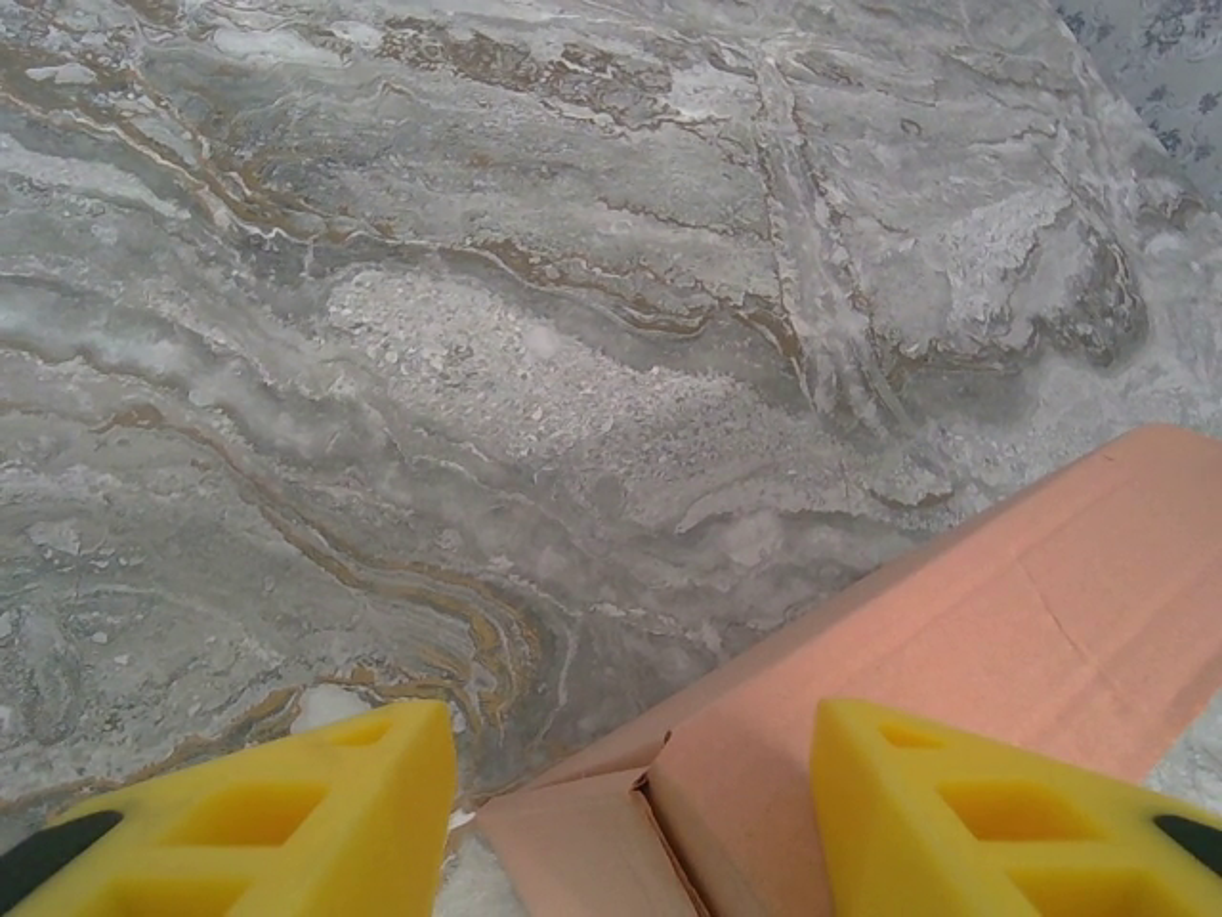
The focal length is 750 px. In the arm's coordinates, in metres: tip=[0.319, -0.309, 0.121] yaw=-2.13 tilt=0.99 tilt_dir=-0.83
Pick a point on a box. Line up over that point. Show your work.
Box: at (993, 610)
Going straight down, the gripper lands at: (582, 758)
Gap right in the image ~ 0.064 m
Gap up in the image ~ 0.024 m
Image right, in the arm's axes = (cos(yaw), sin(yaw)) = (cos(-2.13), sin(-2.13)) = (-0.531, -0.848)
Image up, in the arm's axes = (-sin(yaw), cos(yaw)) = (0.848, -0.531)
Move = gap right * image right + gap up * image up = 0.064 * (-0.531, -0.848) + 0.024 * (0.848, -0.531) = (-0.014, -0.067) m
Target = tip + move = (0.319, -0.309) + (-0.014, -0.067) = (0.305, -0.376) m
Length of the move = sqrt((-0.014)**2 + (-0.067)**2) = 0.068 m
Lined up before the move (within 0.02 m)? 0.068 >= 0.02, so no
